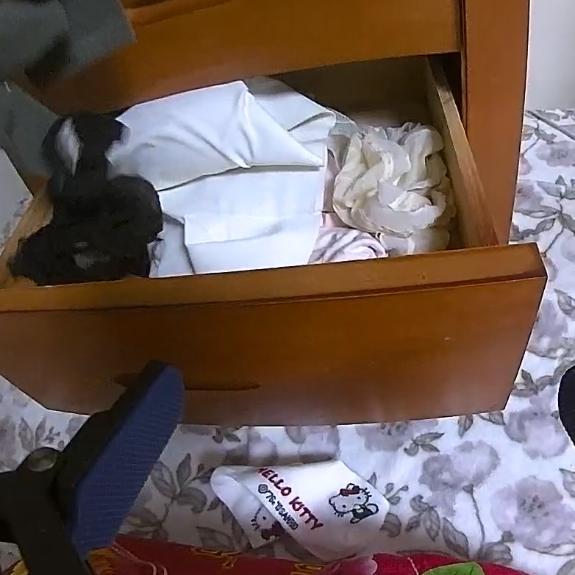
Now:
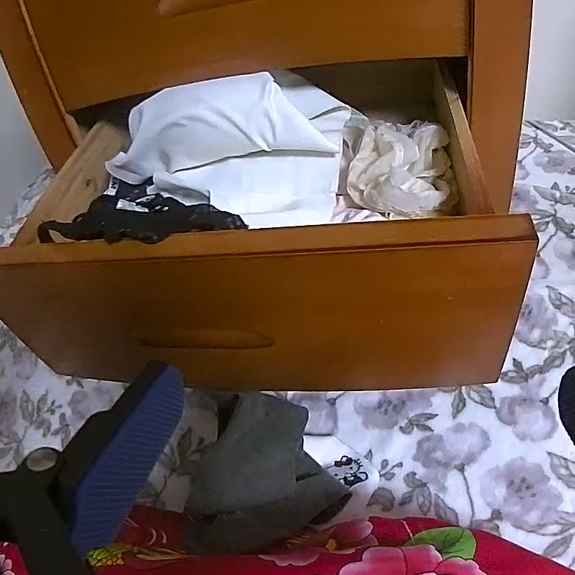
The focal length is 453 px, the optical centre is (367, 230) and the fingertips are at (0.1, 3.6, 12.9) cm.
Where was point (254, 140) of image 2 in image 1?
[229, 157]
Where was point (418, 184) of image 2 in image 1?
[411, 198]
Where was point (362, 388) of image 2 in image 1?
[361, 422]
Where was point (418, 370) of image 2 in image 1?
[420, 406]
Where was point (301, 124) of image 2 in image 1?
[280, 137]
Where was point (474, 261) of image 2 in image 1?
[474, 302]
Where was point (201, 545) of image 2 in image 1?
out of view
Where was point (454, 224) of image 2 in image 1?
[451, 260]
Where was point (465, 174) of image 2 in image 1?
[461, 186]
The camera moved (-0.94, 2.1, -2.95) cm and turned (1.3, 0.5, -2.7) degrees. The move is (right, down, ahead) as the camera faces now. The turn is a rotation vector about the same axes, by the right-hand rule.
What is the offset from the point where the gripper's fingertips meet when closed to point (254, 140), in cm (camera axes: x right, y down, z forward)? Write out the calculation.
Same point in image 1: (229, 157)
Lens distortion: small
Corrected for the turn = (229, 157) rotated by (-1.3, -0.5, 2.7) degrees = (229, 161)
Disparity in x = 229 - 254 = -25 px
Pixels from centre = 229 - 367 = -138 px
Depth = (focal length × move right - pixels from centre × move ahead) / disparity = (453 × (-0.94) - (-138) × (-2.95)) / (-25) = (-425.82 - 407.1) / (-25) = -832.92 / (-25) = 33.3 cm
Right of the camera ≈ -8.6 cm
Down from the camera ≈ -6.9 cm
Offset = (right, down, depth) - fingertips = (-8.6, -6.9, 33.3) - (0.1, 3.6, 12.9) = (-8.7, -10.5, 20.4) cm
Would closing now pinch that exact spot? no
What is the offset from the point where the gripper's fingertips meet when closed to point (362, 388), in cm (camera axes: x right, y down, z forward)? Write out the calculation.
Same point in image 1: (361, 422)
Lens distortion: too large to triangulate
Depth by eye ≈ 30.6 cm
Right of the camera ≈ -0.3 cm
Down from the camera ≈ 11.1 cm
Offset = (right, down, depth) - fingertips = (-0.3, 11.1, 30.6) - (0.1, 3.6, 12.9) = (-0.4, 7.5, 17.7) cm
Would closing now pinch that exact spot? no
